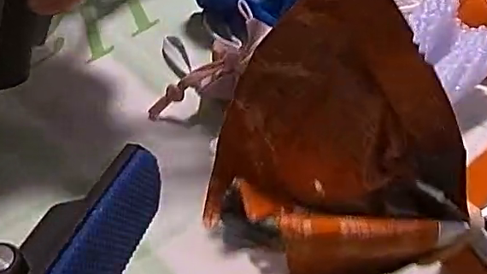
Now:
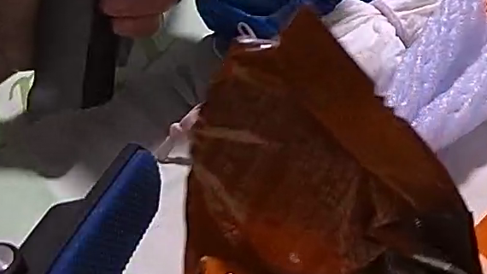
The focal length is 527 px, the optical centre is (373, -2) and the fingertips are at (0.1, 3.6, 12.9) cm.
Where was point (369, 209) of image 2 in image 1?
[385, 142]
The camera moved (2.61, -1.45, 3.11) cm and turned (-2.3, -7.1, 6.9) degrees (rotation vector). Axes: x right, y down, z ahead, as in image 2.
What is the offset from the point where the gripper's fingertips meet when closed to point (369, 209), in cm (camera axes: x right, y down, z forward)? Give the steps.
In image 1: (385, 142)
Lens distortion: large, but it mostly cancels out here
With the camera's turn undone = (385, 142) rotated by (2.3, 7.1, -6.9) degrees = (466, 115)
Disparity in x = 466 - 369 = 97 px
Pixels from centre = 466 - 373 = 93 px
Depth = (focal length × move right - pixels from centre × move ahead) / disparity = (527 × 2.61 - 93 × 3.11) / 97 = (1375.47 - 289.23) / 97 = 1086.24 / 97 = 11.2 cm
Right of the camera ≈ -0.1 cm
Down from the camera ≈ 4.8 cm
Offset = (right, down, depth) - fingertips = (-0.1, 4.8, 11.2) - (0.1, 3.6, 12.9) = (-0.2, 1.2, -1.7) cm
Between the fingers? yes
